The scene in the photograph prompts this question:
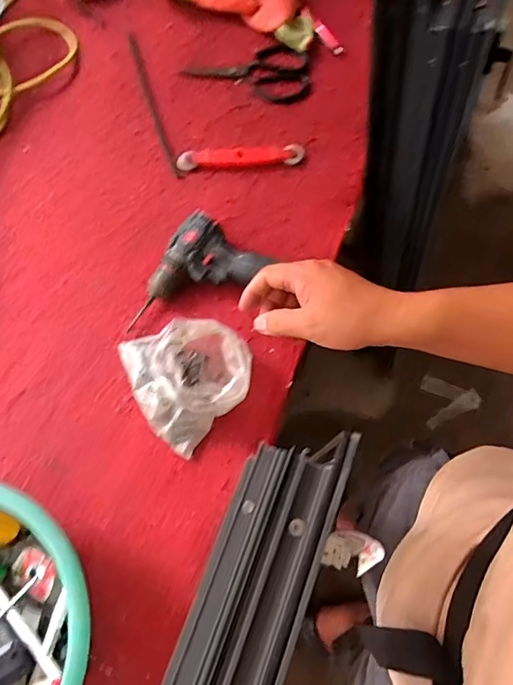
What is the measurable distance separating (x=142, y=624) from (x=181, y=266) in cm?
46.7

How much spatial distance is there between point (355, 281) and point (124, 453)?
382 mm

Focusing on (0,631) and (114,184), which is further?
(114,184)

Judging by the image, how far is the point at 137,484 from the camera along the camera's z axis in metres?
0.603

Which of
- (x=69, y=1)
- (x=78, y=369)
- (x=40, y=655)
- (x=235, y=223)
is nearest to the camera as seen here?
(x=40, y=655)

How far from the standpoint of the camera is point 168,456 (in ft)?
2.028

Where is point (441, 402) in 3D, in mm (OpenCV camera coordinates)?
(624, 203, 1560)

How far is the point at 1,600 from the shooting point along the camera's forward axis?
548 mm

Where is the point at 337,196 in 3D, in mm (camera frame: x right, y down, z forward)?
(129, -231, 731)

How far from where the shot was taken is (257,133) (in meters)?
0.763

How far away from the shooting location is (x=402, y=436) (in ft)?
5.346

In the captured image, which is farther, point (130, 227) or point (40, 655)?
point (130, 227)

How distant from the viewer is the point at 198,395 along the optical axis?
0.577 metres

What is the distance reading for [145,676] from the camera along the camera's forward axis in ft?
1.820

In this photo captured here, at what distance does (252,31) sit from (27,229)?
1.777ft

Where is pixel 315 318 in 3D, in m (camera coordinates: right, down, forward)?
(0.054, -0.022, 0.424)

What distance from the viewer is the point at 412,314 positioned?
1.360 feet

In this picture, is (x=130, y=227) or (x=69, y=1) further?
(x=69, y=1)

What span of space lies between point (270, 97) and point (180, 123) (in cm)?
17.3

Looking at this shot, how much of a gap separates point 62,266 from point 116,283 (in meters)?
0.091

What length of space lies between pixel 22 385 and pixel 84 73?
0.567 meters

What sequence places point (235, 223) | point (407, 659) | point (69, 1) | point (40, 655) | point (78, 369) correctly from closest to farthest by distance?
1. point (407, 659)
2. point (40, 655)
3. point (78, 369)
4. point (235, 223)
5. point (69, 1)

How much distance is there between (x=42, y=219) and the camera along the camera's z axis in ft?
2.403
